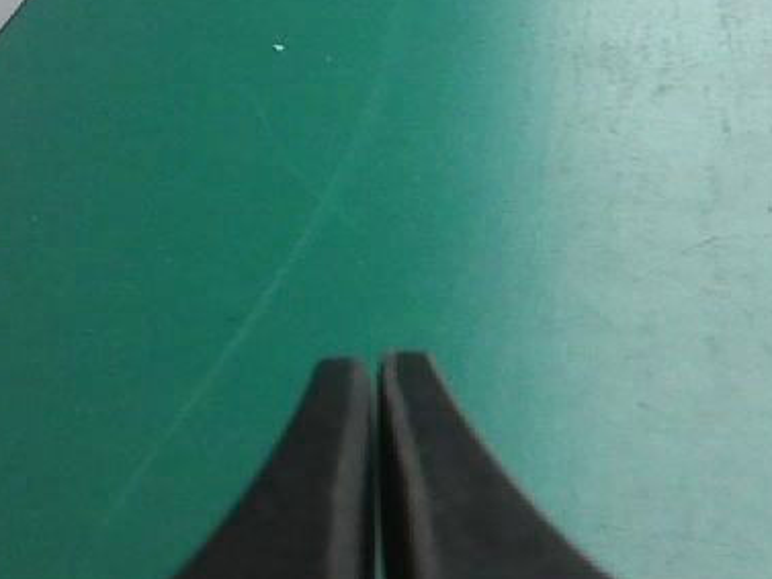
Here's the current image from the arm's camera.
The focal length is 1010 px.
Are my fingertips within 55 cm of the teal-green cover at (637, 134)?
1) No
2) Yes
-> 2) Yes
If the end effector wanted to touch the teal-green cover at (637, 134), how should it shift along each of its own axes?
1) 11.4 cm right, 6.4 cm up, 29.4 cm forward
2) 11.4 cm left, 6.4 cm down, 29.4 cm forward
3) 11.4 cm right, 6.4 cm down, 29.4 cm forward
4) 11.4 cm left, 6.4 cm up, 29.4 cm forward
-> 3) 11.4 cm right, 6.4 cm down, 29.4 cm forward
